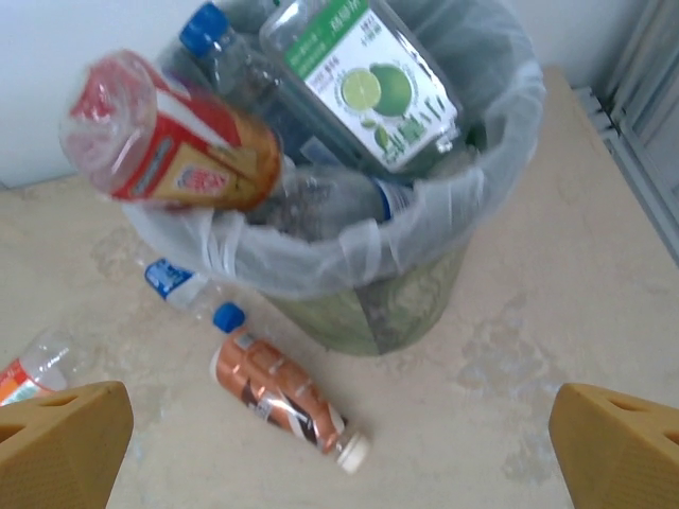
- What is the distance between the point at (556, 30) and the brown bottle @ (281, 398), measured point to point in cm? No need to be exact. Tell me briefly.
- It comes to 55 centimeters.
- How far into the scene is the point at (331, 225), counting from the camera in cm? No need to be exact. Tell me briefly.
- Its depth is about 21 centimeters.
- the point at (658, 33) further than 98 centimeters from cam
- No.
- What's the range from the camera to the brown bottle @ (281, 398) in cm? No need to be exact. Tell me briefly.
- 37 centimeters from the camera.
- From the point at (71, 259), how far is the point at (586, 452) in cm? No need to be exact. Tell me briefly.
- Roughly 61 centimeters.
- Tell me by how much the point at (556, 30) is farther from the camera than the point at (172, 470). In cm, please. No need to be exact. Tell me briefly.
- Estimated 12 centimeters.
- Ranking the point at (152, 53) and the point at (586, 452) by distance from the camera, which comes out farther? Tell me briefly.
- The farther one is the point at (152, 53).
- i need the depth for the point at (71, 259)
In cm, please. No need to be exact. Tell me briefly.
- I'd say 55 centimeters.
